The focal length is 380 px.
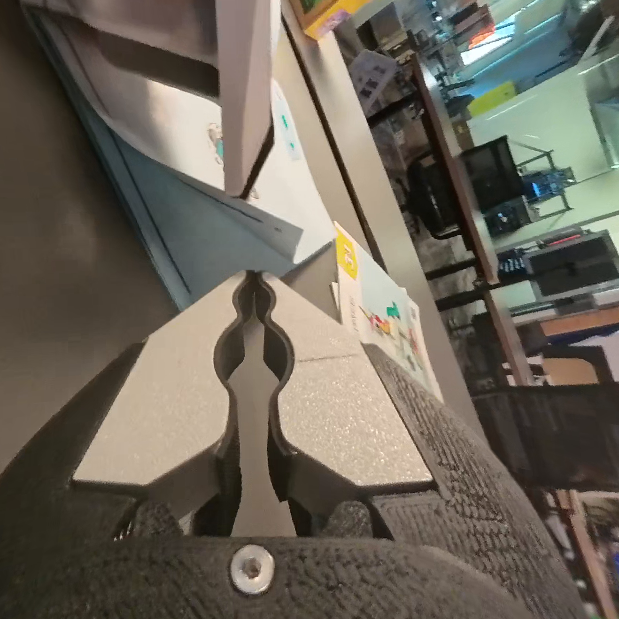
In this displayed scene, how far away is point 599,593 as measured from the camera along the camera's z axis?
2.268 m

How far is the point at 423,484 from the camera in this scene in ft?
0.224

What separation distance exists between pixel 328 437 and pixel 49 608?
1.92 inches

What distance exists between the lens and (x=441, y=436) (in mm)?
77

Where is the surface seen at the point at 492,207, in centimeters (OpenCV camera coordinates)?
(124.8, -73.0, 289.5)

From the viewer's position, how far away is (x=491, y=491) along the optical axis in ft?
0.225

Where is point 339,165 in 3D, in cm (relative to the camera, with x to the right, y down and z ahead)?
(2.4, -14.0, 37.0)

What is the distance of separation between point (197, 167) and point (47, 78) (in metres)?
0.067

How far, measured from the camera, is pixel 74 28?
5.11 inches

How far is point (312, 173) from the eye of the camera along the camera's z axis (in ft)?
0.978

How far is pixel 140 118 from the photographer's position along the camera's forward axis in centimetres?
14.9

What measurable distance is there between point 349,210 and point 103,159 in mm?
243

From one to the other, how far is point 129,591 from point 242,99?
0.379 feet

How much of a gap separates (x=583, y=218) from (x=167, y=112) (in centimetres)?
653.2

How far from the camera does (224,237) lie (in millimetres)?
146

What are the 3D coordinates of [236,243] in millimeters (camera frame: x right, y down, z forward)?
(-30, -26, 144)

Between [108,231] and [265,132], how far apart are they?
63 mm

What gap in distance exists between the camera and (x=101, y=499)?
58 millimetres
